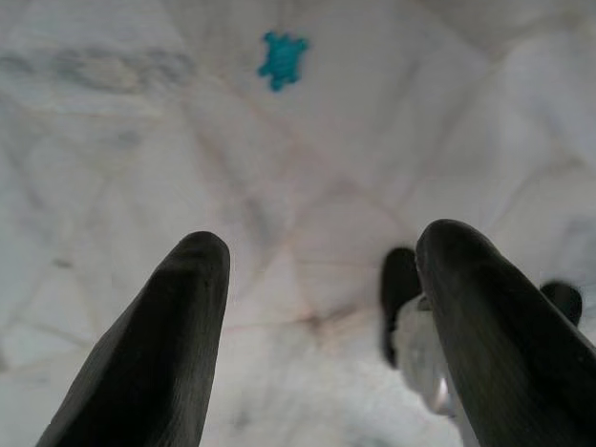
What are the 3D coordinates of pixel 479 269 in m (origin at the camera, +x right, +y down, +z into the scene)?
(0.035, 0.009, 0.076)

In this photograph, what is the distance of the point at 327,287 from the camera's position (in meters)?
0.656

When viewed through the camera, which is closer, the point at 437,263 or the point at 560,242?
the point at 437,263

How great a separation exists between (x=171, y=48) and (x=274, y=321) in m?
0.495

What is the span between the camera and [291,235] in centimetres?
66.0

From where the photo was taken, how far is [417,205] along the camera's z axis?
2.094ft

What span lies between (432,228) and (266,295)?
0.585 m

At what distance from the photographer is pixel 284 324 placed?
664mm

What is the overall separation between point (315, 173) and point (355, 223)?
106 millimetres

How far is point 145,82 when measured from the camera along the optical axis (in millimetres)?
684

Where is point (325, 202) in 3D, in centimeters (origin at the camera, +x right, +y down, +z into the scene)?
(4.5, -3.4, 65.3)

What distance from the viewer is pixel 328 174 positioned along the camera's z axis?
65.2cm

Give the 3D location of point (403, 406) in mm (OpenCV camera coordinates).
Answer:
(172, 299, 645)

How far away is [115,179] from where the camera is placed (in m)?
0.699

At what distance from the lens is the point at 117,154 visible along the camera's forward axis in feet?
2.286

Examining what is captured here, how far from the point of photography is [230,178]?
66.8 centimetres

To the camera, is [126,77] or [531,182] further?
[126,77]

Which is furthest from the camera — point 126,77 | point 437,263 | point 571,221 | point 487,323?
point 126,77

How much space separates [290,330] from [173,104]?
1.416 feet

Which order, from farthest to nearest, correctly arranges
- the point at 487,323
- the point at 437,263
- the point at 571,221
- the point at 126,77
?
the point at 126,77, the point at 571,221, the point at 437,263, the point at 487,323

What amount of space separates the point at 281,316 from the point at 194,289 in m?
0.609

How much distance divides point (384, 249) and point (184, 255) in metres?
0.584

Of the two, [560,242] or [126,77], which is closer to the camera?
[560,242]
